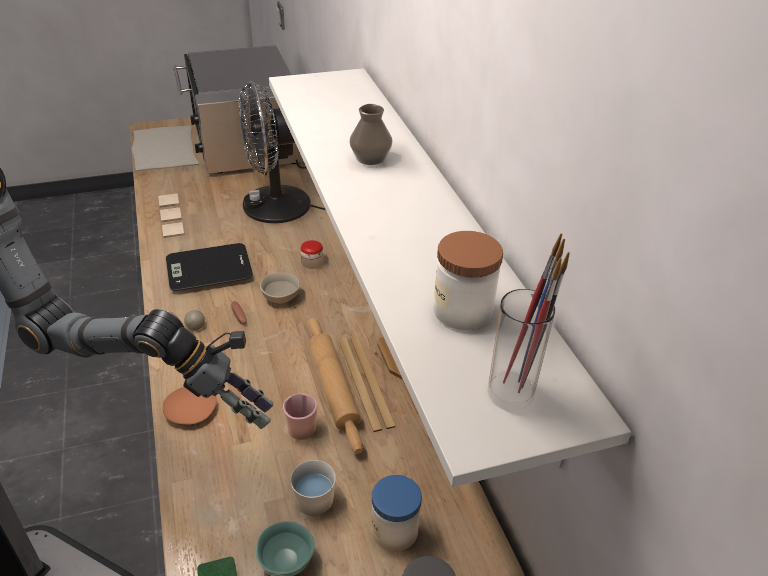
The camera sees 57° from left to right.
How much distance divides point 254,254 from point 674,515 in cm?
143.4

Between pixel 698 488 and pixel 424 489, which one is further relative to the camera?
pixel 424 489

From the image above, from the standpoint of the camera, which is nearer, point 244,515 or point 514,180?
point 514,180

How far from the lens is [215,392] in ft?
4.031

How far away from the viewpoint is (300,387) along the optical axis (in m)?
1.636

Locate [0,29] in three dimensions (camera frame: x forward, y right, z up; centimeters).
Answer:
(336.0, -180.4, 121.6)

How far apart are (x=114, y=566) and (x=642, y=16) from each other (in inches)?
75.88

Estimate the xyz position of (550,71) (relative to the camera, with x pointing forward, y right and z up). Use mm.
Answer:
(936, 218, 284)

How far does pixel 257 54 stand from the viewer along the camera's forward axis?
2.515 meters

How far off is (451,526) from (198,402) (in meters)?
0.618

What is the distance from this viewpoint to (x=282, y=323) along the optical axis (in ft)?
5.921

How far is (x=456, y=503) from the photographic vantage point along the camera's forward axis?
4.613 feet

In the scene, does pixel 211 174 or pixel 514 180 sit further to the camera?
pixel 211 174

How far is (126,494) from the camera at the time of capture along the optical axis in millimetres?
2459

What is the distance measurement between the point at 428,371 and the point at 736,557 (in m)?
0.412

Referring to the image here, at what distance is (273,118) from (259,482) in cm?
106.5

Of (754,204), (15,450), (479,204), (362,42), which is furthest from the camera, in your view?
(15,450)

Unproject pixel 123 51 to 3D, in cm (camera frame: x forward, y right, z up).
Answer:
(358.5, -130.7, 118.7)

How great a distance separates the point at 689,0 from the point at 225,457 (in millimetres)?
1188

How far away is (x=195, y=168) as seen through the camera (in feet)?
7.871

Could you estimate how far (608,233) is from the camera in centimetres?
87.0

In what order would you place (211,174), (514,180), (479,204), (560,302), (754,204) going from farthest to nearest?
(211,174)
(479,204)
(514,180)
(560,302)
(754,204)

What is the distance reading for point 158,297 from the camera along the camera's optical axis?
1.871m
